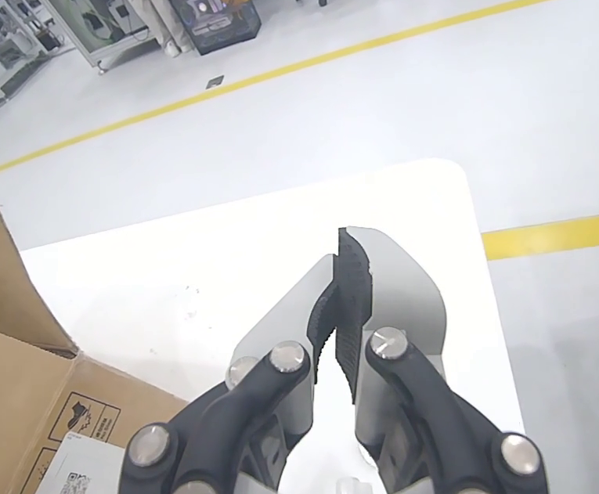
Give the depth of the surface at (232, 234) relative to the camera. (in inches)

22.2 in

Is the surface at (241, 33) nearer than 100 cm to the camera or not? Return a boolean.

False

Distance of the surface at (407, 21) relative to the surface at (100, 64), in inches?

116.4 in

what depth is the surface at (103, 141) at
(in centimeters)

261.6 cm

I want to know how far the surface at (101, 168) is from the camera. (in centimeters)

237.2 cm

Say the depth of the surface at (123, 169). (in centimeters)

227.0 cm

